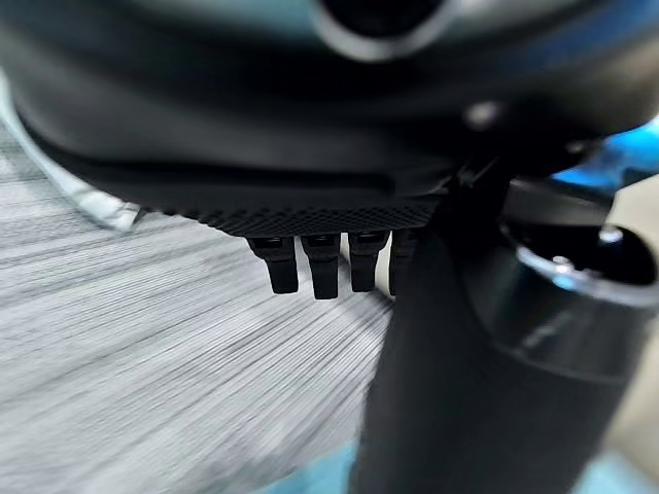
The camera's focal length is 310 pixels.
Please tell me the depth of point (x=37, y=427) as seen from the camera. Report lengths in millimeters.
Answer:
around 207 millimetres
How far does the camera sit from point (x=186, y=184) in millimeters?
Answer:
around 62 millimetres
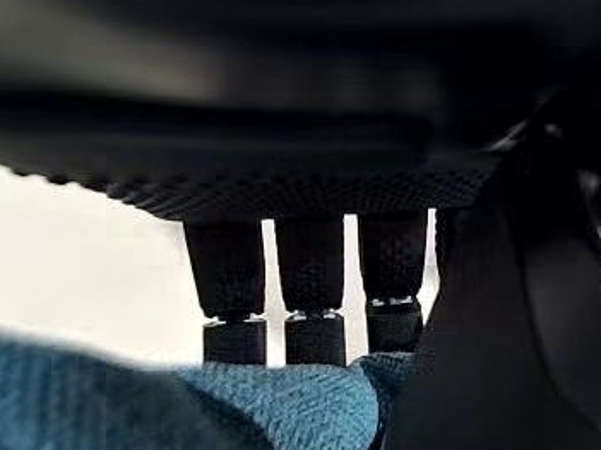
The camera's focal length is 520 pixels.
Please tell me the depth of point (x=432, y=134) as seen from the camera. Report lengths in millimeters.
Answer:
around 65 millimetres
How far does the camera sit from point (x=464, y=291) in millimeters?
Answer:
around 64 millimetres
